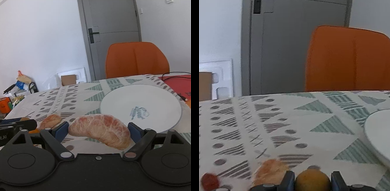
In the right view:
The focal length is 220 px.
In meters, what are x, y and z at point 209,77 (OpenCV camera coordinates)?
(-0.649, -0.154, 1.560)

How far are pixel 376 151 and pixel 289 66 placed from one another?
151.6cm

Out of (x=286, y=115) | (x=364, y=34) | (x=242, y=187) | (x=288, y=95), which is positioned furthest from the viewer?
(x=364, y=34)

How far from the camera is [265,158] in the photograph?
0.296 metres

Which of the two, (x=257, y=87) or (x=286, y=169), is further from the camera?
(x=257, y=87)

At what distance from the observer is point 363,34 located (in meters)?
0.854

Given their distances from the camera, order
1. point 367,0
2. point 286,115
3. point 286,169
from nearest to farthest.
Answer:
point 286,169, point 286,115, point 367,0

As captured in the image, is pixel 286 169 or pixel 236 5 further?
pixel 236 5

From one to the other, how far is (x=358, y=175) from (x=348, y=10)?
1693mm

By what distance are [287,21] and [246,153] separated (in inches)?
57.66

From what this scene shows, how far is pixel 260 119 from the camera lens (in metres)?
0.402

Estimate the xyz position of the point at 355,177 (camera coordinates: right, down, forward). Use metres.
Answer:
(0.083, 0.112, 0.270)

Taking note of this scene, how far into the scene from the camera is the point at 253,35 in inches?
62.33

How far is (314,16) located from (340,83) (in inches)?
40.91

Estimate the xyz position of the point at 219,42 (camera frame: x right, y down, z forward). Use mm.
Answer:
(-569, -409, 1535)

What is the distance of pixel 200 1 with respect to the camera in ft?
4.484

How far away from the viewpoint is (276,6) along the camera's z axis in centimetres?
153.9

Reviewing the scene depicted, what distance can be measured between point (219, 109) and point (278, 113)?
5.06 inches

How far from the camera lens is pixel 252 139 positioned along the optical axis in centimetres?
34.0

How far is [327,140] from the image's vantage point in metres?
0.349

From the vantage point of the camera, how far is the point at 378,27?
1.377m

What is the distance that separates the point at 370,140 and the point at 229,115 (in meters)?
0.273

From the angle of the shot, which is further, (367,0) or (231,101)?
(367,0)
